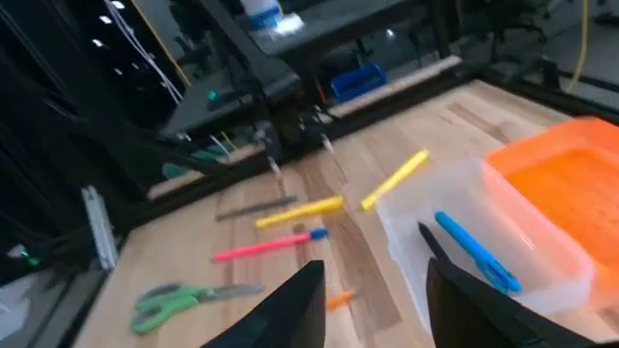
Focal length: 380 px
> Moving forward 0.078 m along where it's aimed, does the hand stay short of the blue pen?
Yes.
> Left/right offset of the pink highlighter with respect to the end effector?
0.039 m to the left.
> Does the TCP fall short of the pink highlighter after 0.2 m along its heading?
Yes.
> Tell me whether the blue pen is left or right of the end effector.
Right.
